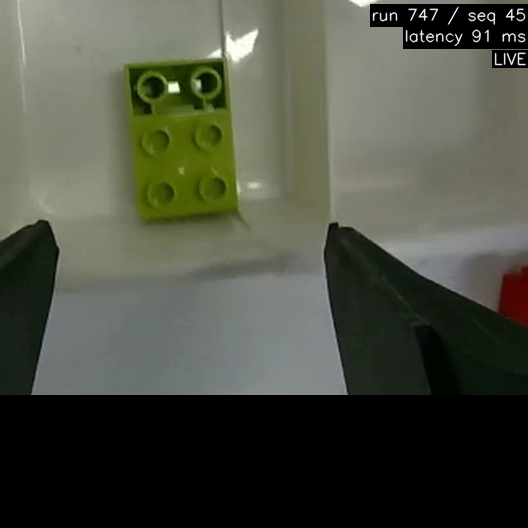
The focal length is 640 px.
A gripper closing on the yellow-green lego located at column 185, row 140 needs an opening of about 0.03 m.
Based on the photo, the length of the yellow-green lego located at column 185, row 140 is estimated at 0.05 m.
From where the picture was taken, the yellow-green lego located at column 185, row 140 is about 0.19 m away.
